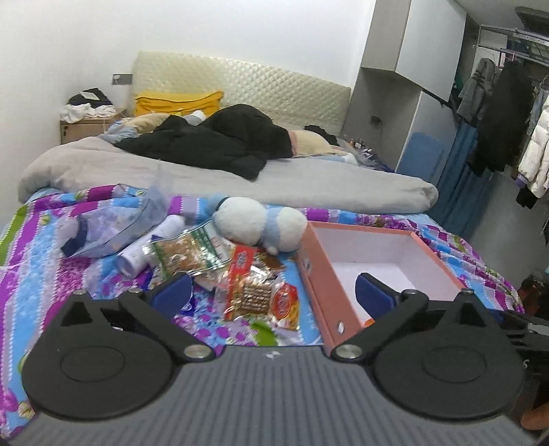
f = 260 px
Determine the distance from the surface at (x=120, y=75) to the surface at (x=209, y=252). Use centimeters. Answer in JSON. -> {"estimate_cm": 195.3}
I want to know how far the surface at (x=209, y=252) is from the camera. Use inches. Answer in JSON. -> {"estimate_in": 20.4}
